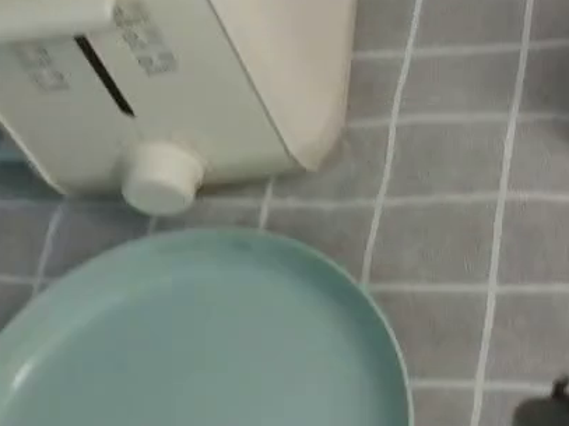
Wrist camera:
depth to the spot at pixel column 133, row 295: 51.4 cm.
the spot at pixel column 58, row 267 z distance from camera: 54.1 cm.
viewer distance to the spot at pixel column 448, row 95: 52.5 cm.
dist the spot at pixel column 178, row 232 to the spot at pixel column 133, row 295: 3.4 cm.
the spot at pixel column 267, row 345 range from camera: 48.1 cm.
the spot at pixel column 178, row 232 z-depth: 52.9 cm.
